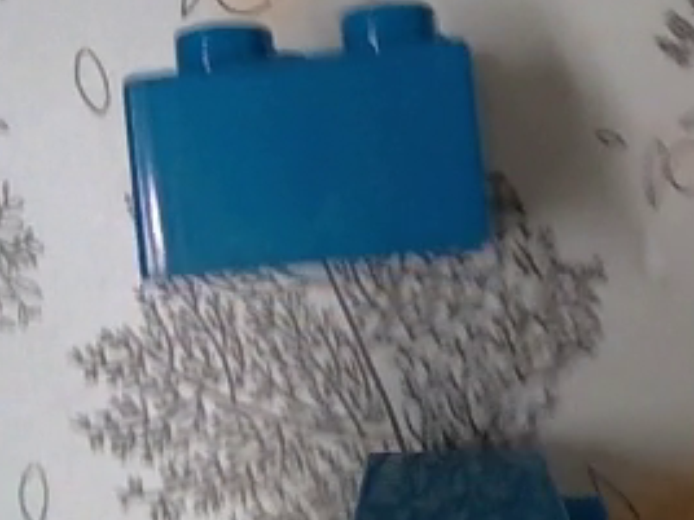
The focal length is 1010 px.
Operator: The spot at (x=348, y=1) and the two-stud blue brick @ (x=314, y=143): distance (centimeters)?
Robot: approx. 3.6 cm
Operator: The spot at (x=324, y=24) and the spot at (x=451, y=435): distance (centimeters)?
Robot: approx. 5.1 cm
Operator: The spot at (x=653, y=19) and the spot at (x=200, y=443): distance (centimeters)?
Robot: approx. 7.4 cm
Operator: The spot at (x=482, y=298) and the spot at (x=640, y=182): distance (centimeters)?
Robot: approx. 2.3 cm
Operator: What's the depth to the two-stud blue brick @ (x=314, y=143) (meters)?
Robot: approx. 0.091 m
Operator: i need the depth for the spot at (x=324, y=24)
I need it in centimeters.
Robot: approx. 12.1 cm
